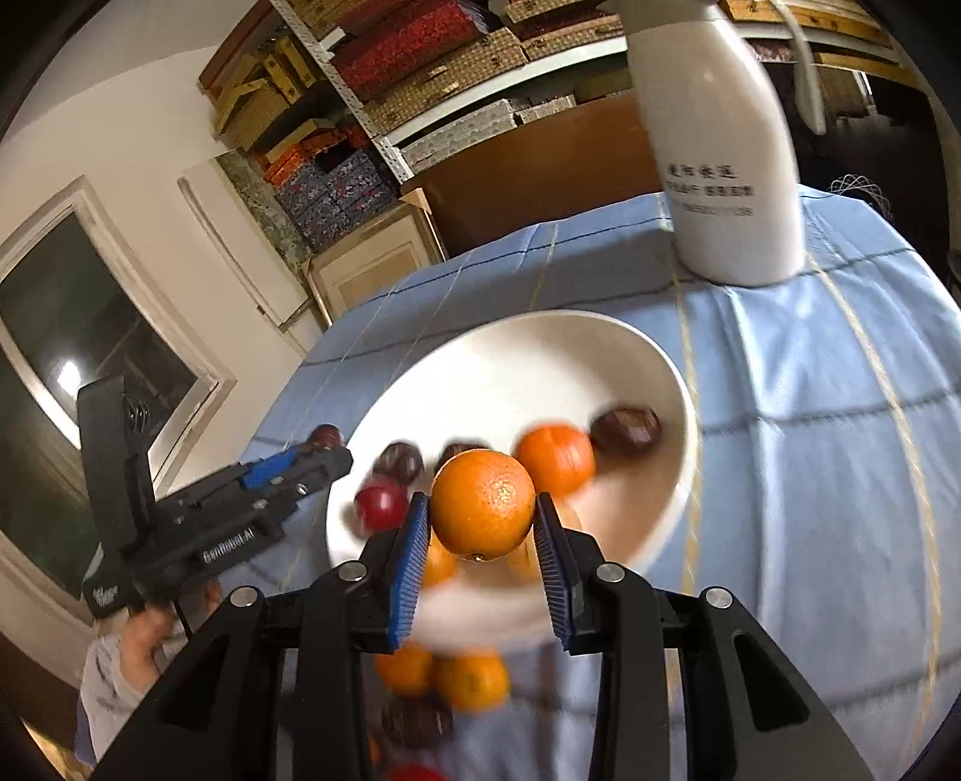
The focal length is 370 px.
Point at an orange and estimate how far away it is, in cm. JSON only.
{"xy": [483, 504], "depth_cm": 10.7}
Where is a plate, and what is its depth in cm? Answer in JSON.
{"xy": [529, 360], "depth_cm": 30.7}
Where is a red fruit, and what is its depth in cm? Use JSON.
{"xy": [379, 503], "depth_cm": 22.7}
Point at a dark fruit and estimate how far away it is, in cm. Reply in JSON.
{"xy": [417, 721], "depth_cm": 13.7}
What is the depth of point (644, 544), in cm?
14.2
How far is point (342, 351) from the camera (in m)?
0.574
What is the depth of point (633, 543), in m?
0.153
